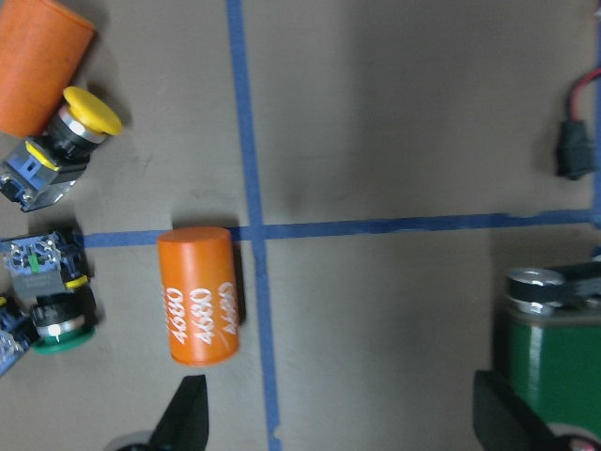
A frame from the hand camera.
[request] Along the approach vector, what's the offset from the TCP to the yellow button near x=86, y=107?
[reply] 11.4 cm.
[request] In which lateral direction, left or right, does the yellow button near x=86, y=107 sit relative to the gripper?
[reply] Left.
